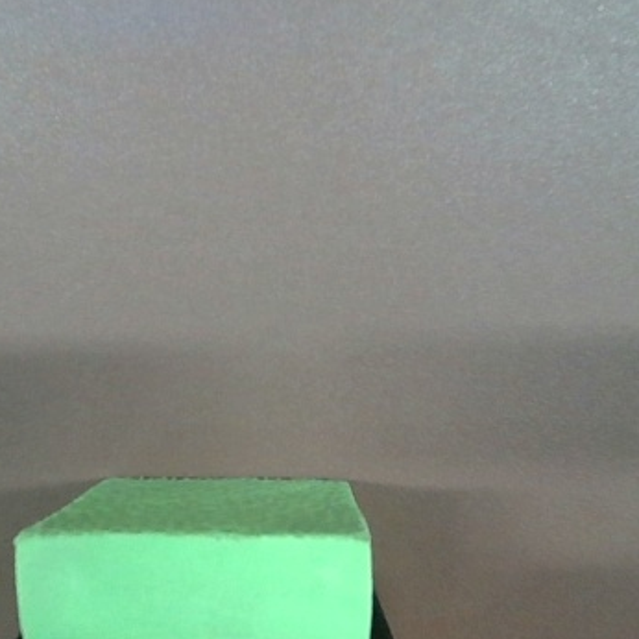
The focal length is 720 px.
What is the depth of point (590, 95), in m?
0.16
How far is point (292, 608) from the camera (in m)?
0.12
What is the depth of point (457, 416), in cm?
17.8
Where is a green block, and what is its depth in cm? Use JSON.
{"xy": [196, 610], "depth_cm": 11.6}
